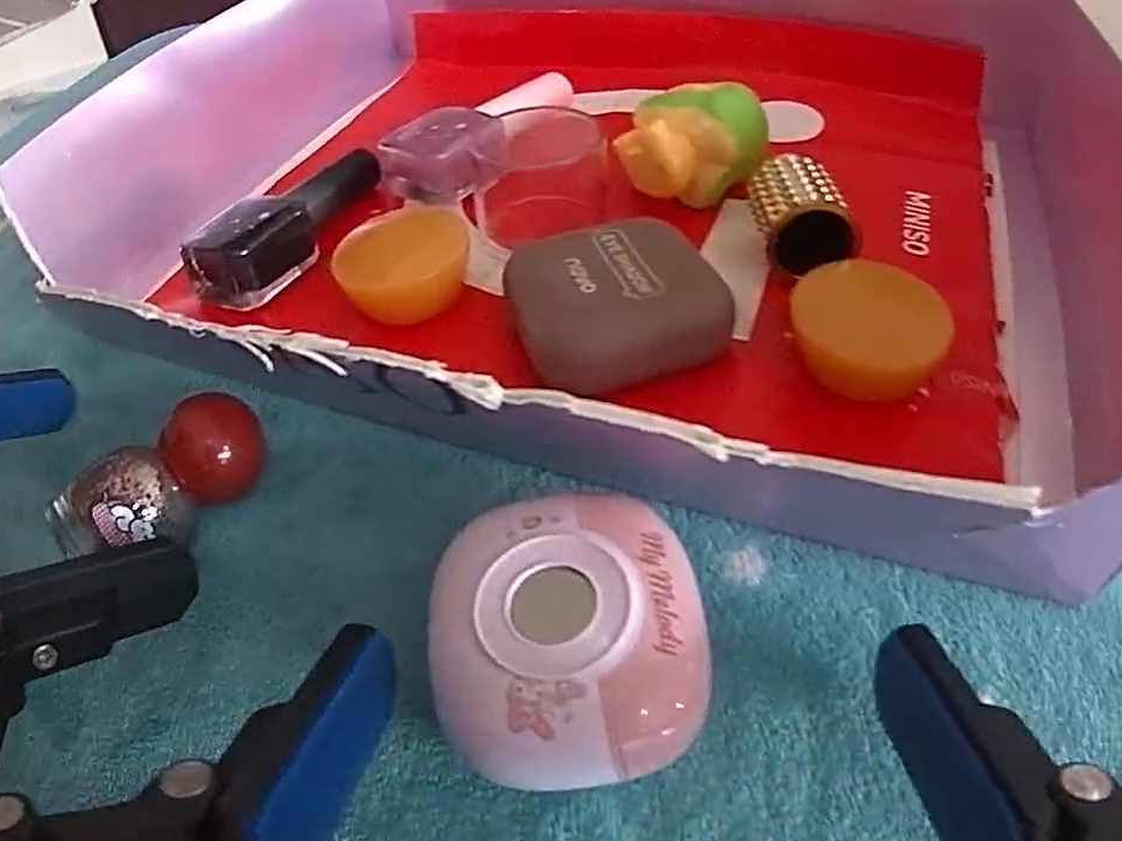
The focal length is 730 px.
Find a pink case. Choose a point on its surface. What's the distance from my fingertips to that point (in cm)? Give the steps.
Where the fingertips would meet: pixel (637, 640), depth ~ 12.9 cm
Pink case: pixel (605, 705), depth ~ 9.7 cm
Ahead = object depth - fingertip depth = 9.7 - 12.9 = -3.2 cm
Right of the fingertips ~ -0.5 cm
Down from the fingertips ~ 0.1 cm
Distance = sqrt(ahead**2 + right**2 + down**2) = sqrt((-3.2)**2 + (-0.5)**2 + 0.1**2) = 3.2 cm
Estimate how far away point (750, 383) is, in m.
0.163
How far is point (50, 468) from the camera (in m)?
0.162
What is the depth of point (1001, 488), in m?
0.096
